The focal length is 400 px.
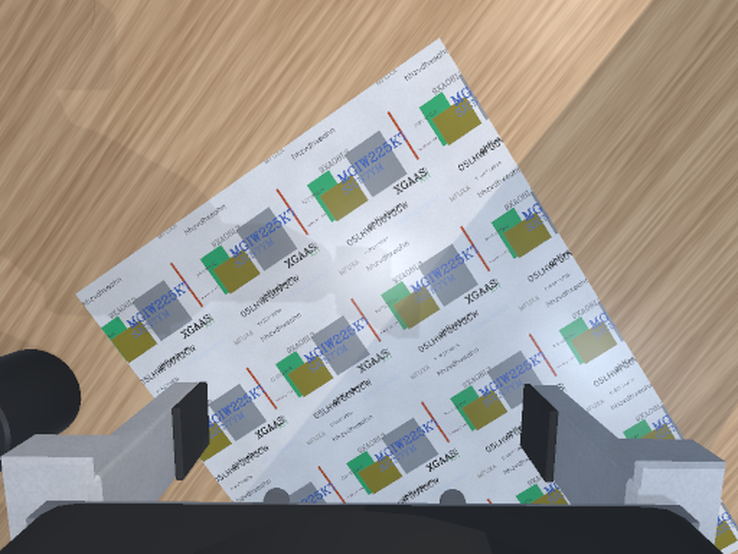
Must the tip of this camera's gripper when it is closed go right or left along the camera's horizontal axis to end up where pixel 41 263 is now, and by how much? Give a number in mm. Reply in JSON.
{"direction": "left", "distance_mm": 157}

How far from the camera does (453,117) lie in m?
0.182

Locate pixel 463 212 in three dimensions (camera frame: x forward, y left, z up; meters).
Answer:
(0.187, -0.045, 0.030)

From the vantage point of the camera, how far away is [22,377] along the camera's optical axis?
0.572 ft

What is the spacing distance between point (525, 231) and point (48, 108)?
229mm

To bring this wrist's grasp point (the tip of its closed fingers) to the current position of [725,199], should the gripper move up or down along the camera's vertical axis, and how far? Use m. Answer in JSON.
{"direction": "up", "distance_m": 0.082}

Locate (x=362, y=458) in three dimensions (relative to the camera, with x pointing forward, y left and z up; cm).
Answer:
(20.2, 0.3, -9.2)

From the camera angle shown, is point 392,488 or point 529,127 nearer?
point 529,127

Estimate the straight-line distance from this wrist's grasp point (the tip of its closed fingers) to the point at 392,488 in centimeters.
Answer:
9.5

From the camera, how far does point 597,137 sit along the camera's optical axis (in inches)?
7.21

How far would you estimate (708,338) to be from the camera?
0.636ft

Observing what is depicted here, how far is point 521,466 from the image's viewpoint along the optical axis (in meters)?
0.202

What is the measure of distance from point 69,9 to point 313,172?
130 mm

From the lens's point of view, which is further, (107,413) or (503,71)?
(107,413)

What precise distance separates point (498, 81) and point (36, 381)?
24.8cm

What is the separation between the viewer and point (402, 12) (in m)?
0.178

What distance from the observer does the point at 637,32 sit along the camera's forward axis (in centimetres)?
17.8

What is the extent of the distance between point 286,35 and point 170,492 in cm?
23.1

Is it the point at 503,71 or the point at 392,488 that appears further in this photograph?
the point at 392,488

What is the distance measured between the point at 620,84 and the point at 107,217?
24.6cm

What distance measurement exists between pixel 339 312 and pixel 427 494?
0.344 ft

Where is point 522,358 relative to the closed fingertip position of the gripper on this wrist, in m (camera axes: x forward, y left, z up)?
(0.061, -0.077, 0.006)

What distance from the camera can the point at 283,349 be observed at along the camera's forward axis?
0.196m

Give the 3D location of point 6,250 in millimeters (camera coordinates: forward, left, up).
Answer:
(192, 175, 13)

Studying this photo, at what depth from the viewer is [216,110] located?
0.601ft
